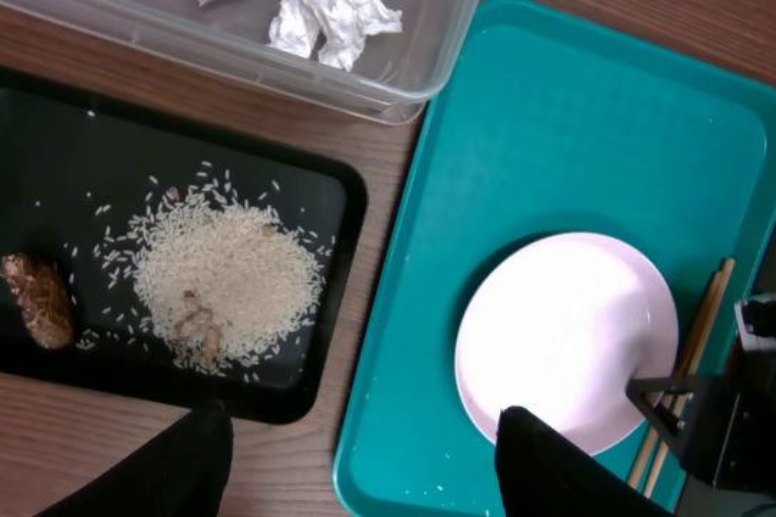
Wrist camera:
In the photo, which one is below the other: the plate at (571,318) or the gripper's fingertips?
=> The gripper's fingertips.
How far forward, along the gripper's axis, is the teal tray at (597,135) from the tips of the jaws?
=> 30.0 cm.
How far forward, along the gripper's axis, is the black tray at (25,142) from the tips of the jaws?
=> 24.2 cm.
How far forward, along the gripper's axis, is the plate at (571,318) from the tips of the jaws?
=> 25.0 cm.
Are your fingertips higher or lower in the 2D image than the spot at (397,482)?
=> Higher.
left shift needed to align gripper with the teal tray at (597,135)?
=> No.
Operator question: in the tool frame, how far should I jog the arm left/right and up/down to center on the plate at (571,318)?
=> Right 16.7 cm; down 13.8 cm.
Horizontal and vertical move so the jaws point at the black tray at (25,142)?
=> Left 22.9 cm; up 0.6 cm.
